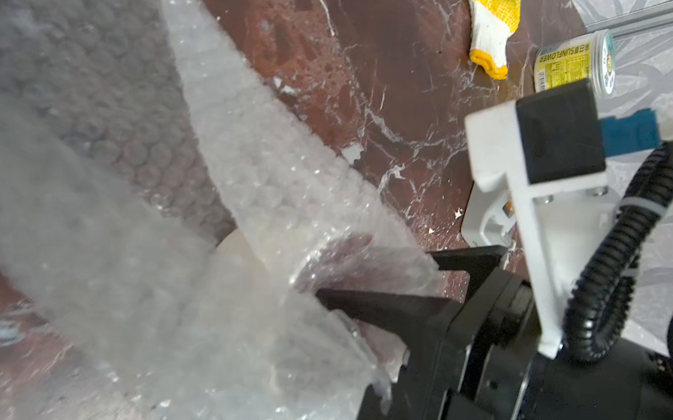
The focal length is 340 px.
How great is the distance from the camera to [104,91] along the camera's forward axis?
6.58 inches

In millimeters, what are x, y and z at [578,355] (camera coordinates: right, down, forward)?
(85, 48, 109)

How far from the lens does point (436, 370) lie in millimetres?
114

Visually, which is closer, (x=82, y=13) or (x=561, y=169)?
(x=561, y=169)

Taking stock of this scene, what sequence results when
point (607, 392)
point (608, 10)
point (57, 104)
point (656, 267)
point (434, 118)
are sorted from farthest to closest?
point (608, 10), point (656, 267), point (434, 118), point (57, 104), point (607, 392)

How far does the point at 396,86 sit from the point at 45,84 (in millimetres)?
217

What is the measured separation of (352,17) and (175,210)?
6.93 inches

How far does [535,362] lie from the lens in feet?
0.40

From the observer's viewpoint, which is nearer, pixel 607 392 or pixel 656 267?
pixel 607 392

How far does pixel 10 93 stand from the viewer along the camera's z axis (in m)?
0.15

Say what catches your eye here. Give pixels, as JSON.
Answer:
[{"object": "mug", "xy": [236, 253]}, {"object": "bubble wrap", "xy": [193, 327]}]

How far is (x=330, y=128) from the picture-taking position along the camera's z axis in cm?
24.3

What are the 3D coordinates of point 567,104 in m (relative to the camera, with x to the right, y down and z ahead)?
(0.080, -0.034, 0.107)

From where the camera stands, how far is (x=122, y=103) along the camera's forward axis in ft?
0.56

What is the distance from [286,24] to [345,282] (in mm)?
158

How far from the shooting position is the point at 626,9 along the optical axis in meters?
0.59

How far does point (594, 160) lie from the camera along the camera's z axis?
0.339 ft

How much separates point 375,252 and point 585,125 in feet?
0.31
